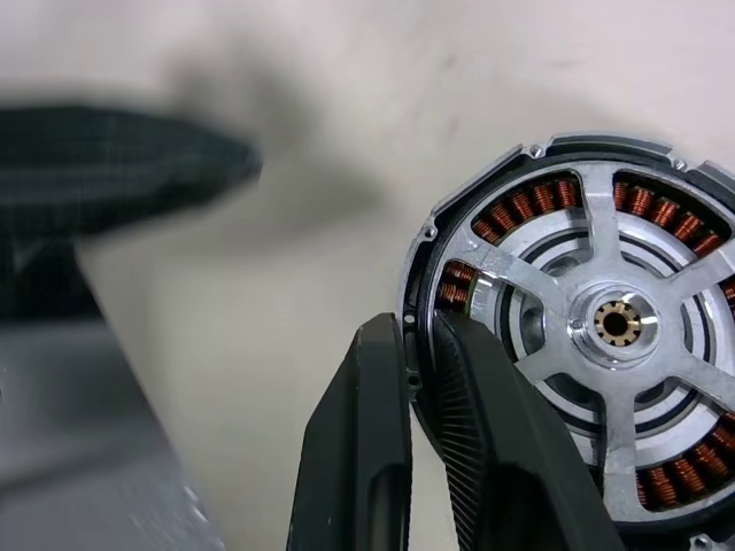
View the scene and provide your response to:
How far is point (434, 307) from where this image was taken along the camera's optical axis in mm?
95

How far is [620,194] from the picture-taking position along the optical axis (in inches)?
3.72

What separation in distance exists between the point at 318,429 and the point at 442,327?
0.103 ft

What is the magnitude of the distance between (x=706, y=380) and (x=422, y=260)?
0.189ft

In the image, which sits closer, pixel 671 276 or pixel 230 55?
pixel 671 276

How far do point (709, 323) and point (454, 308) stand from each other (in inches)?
1.94

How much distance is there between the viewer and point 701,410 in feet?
0.278

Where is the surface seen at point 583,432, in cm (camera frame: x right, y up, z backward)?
(4.3, -3.0, -8.8)

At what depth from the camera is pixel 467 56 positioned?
0.150m

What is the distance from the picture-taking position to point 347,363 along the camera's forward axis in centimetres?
7.7

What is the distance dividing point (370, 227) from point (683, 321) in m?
0.085

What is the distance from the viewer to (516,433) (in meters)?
0.060

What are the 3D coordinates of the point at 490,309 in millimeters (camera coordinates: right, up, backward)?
(27, -7, -94)

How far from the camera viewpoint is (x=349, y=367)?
7.5 cm

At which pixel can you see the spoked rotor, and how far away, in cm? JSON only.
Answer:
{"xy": [614, 327], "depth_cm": 8.7}

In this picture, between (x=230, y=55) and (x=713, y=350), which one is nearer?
(x=713, y=350)

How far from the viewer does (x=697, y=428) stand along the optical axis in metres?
0.084
